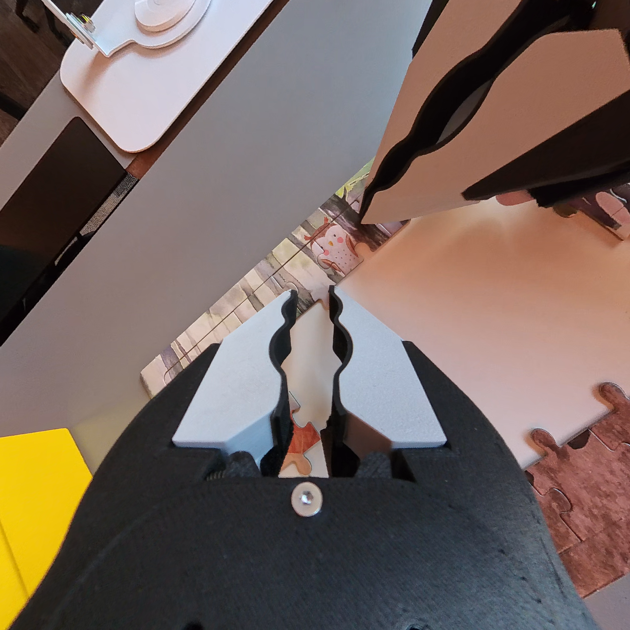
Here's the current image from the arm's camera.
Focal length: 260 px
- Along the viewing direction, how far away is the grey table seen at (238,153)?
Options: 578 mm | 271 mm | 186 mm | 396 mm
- 186 mm
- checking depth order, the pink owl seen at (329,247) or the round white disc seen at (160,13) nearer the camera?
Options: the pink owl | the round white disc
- the pink owl
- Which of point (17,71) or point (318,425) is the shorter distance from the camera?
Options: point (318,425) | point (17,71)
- point (318,425)
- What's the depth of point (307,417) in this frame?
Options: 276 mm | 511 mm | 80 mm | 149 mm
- 149 mm
